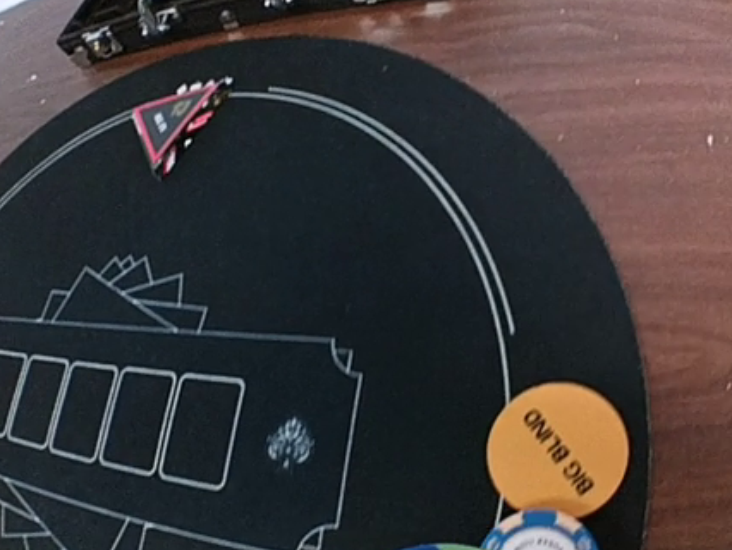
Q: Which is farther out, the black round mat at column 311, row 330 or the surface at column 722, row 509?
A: the black round mat at column 311, row 330
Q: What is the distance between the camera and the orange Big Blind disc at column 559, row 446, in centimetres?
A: 18.4 cm
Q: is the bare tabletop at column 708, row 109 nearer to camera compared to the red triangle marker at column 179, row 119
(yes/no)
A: yes
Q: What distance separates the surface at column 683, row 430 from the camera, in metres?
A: 0.178 m
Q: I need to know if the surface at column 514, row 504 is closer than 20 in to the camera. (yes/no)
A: yes
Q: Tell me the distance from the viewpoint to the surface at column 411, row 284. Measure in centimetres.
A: 23.4 cm
